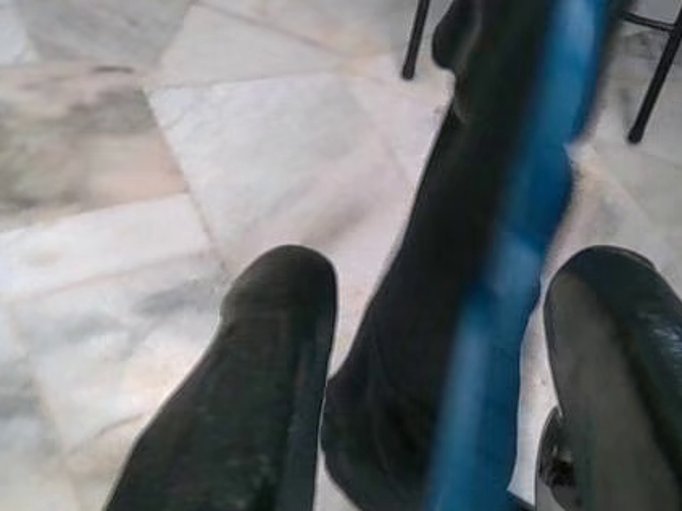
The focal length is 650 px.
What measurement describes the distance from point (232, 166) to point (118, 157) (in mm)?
178

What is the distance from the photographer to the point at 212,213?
3.254 ft

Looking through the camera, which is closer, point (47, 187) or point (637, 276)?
point (637, 276)

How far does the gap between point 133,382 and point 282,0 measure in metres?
0.764

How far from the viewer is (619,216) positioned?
3.376ft

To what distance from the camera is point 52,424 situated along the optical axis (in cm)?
82.9

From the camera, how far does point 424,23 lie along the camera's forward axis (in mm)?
1125

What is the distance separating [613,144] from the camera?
110.3 centimetres

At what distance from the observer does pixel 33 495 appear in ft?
2.581

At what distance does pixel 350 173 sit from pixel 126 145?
1.174 ft

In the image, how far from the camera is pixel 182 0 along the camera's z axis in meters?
1.221

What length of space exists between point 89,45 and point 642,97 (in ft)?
3.277

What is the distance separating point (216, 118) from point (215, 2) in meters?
0.284

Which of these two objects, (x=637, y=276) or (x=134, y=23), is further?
(x=134, y=23)

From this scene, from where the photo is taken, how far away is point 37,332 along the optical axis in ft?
2.920

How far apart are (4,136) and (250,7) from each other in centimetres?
48.3

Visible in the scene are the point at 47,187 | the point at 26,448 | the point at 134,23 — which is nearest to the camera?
the point at 26,448

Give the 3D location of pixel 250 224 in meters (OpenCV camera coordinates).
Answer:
(-0.135, -0.045, 0.984)

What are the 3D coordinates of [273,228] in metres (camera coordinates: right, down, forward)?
(-0.101, -0.040, 0.982)

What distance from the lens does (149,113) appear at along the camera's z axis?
3.557 ft

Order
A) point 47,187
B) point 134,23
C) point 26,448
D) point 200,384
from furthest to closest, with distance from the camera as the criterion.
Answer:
point 134,23 > point 47,187 > point 26,448 > point 200,384

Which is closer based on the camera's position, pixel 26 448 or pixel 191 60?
pixel 26 448

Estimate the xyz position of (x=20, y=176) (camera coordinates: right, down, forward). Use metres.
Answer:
(-0.487, -0.120, 1.017)
